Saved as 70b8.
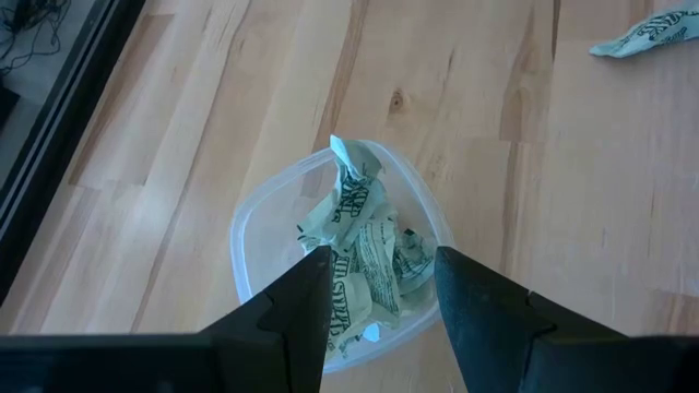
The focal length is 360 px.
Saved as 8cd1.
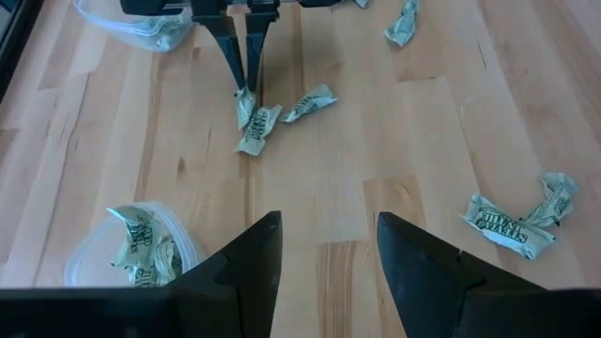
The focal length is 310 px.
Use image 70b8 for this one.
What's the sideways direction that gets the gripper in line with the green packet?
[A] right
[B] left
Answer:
[A]
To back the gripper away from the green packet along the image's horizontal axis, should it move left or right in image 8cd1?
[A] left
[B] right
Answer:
[A]
